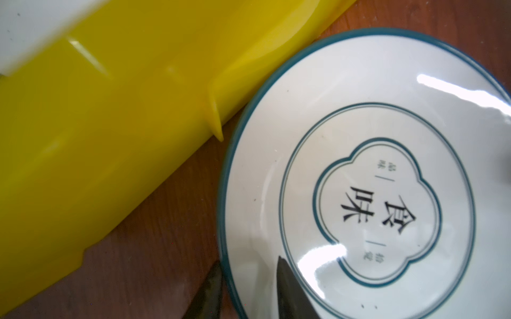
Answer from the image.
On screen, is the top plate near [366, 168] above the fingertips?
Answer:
Yes.
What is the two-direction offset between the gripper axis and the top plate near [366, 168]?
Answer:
Move 3.1 inches right and 1.2 inches up.
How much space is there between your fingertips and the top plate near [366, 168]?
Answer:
About 3.8 inches straight-line.
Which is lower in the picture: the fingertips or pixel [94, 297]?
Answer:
In the picture, pixel [94, 297] appears lower than the fingertips.
